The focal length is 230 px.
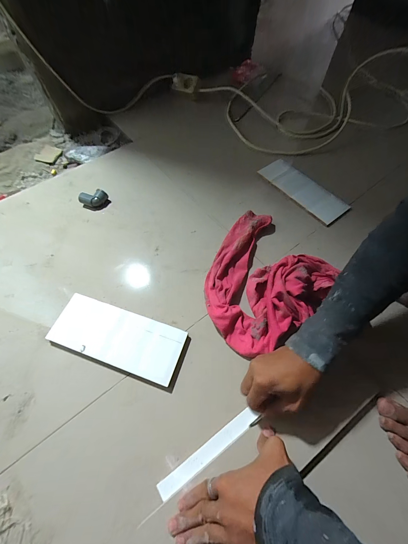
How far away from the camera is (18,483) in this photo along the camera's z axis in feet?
1.108

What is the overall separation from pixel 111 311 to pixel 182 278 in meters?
0.157

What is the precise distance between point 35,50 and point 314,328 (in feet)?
2.826

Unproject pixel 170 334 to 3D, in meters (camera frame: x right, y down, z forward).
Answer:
(-0.064, 0.117, 0.427)

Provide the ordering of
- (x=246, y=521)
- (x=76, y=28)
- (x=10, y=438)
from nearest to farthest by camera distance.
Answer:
(x=246, y=521), (x=10, y=438), (x=76, y=28)

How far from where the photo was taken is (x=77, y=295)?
46.0 centimetres

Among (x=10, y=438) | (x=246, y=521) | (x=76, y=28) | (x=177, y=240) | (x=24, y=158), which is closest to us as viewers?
(x=246, y=521)

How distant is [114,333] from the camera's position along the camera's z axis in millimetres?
425

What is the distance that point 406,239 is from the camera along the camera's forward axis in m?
0.295

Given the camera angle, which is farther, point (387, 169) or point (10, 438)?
point (387, 169)

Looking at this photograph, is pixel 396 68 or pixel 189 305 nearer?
pixel 189 305

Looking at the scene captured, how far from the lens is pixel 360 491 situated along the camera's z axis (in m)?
0.497

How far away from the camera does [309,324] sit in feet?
1.136

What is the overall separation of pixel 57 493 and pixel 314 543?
34.9 cm

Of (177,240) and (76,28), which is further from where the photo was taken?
(76,28)

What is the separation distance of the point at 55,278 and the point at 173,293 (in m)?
0.260

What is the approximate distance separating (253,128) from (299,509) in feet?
3.046

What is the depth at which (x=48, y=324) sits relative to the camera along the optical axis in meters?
0.444

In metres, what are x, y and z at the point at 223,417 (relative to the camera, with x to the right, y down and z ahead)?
(0.033, 0.241, 0.374)

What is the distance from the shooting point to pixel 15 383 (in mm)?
398

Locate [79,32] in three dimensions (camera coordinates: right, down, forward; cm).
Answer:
(-32.8, -63.3, 59.9)

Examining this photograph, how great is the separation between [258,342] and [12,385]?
1.446 ft

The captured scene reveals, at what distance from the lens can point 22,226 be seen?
1.834ft
